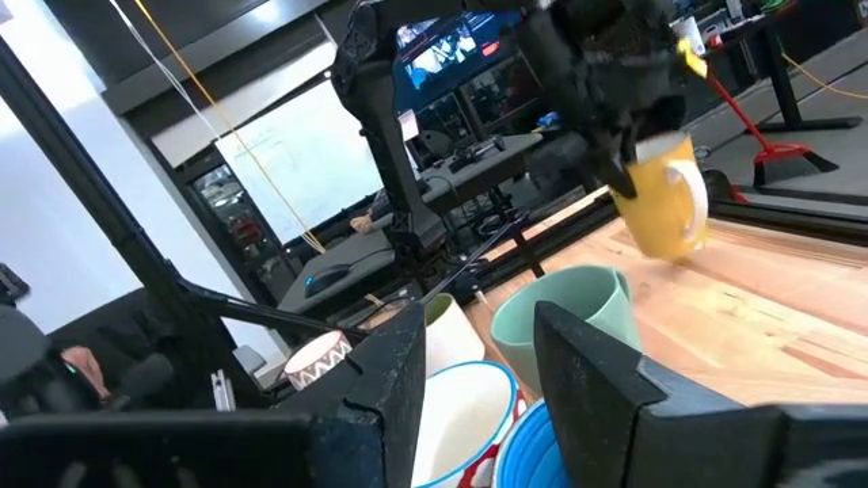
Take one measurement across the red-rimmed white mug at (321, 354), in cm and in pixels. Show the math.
Real size ≈ 7.9 cm
Edges: (289, 378), (345, 337)
Size in the image = √((345 - 289)² + (378 - 337)²) = 69 px
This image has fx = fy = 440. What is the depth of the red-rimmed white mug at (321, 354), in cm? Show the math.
Distance from the camera = focal length · real size / size in the image = 440 · 7.9 / 69 = 50.4 cm
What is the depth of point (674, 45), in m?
0.38
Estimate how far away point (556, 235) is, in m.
0.75
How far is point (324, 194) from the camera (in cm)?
290.4
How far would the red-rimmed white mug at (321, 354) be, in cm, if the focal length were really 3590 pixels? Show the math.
Distance from the camera = focal length · real size / size in the image = 3590 · 7.9 / 69 = 411.0 cm
